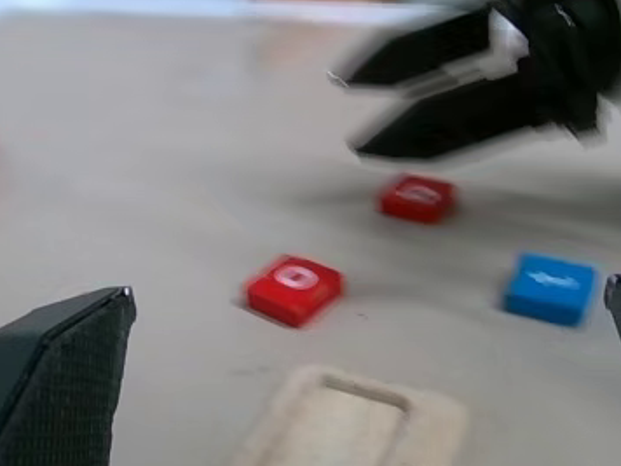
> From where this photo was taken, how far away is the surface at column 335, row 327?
27 cm
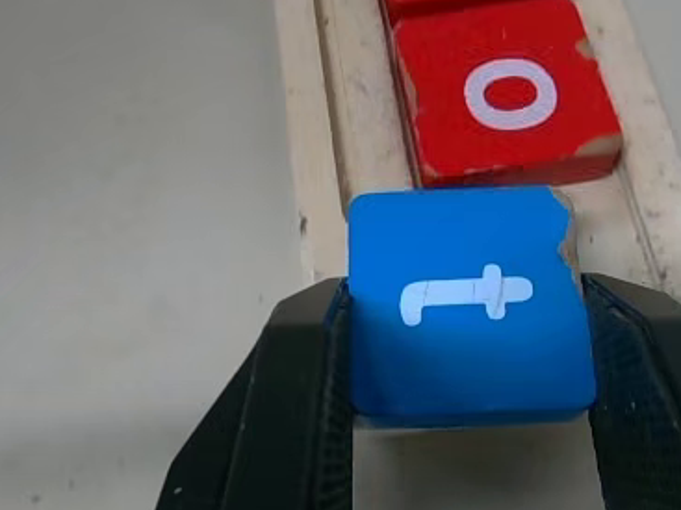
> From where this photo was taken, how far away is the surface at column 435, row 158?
11 cm
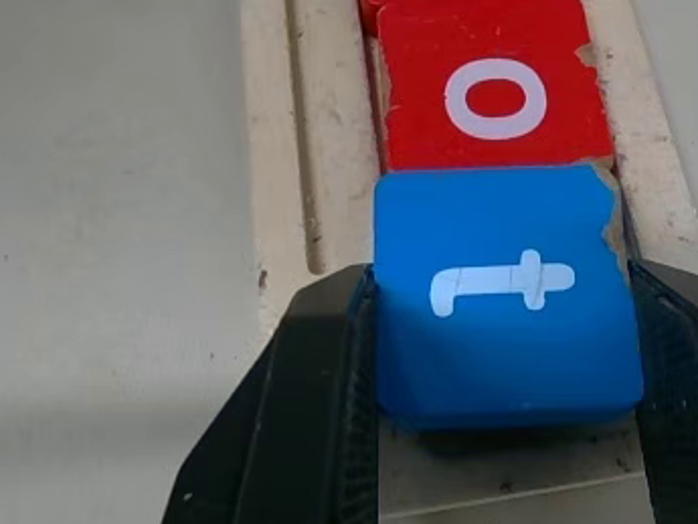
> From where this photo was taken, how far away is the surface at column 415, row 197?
10 cm
